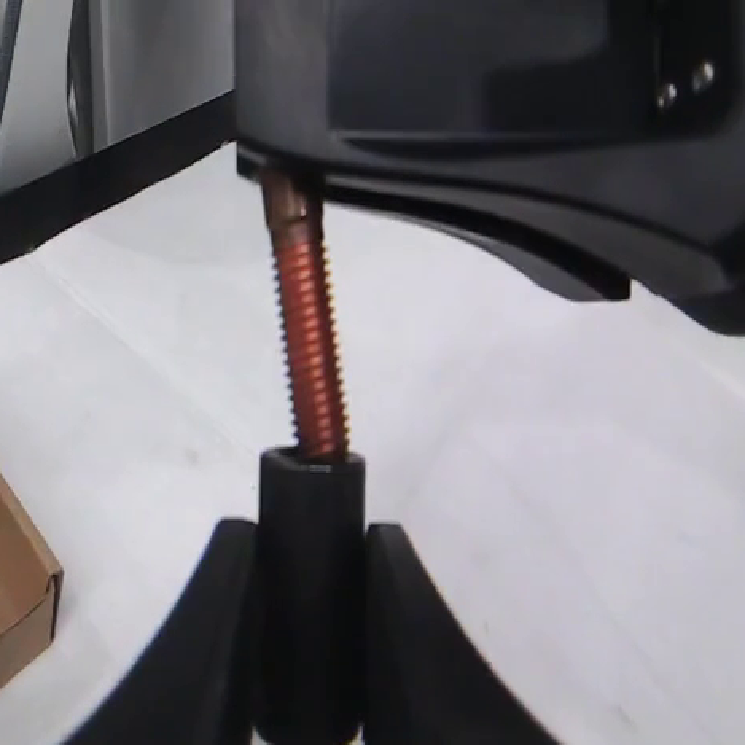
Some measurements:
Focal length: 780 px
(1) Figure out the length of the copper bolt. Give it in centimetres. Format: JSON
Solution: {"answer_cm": 3.9}
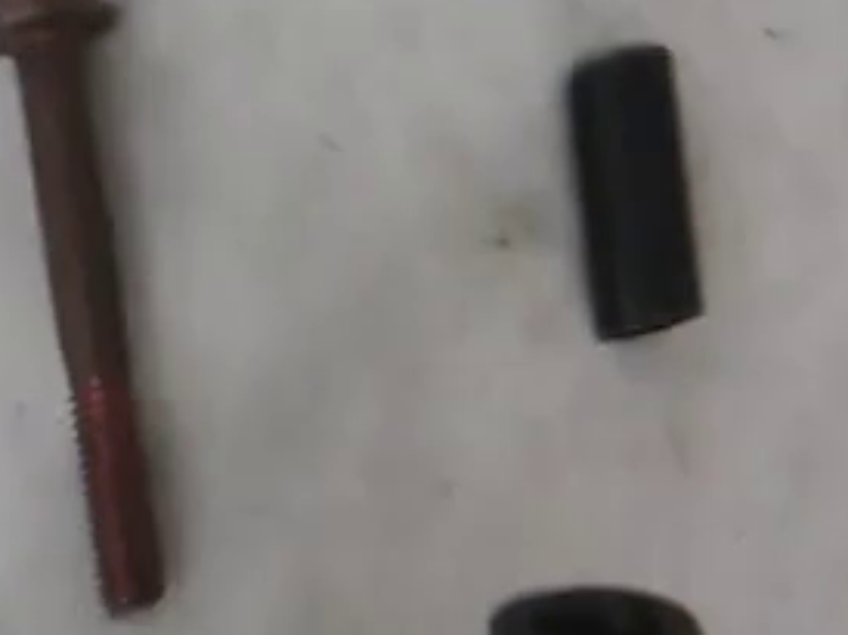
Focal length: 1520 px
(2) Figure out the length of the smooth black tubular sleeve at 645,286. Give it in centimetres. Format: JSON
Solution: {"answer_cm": 4.2}
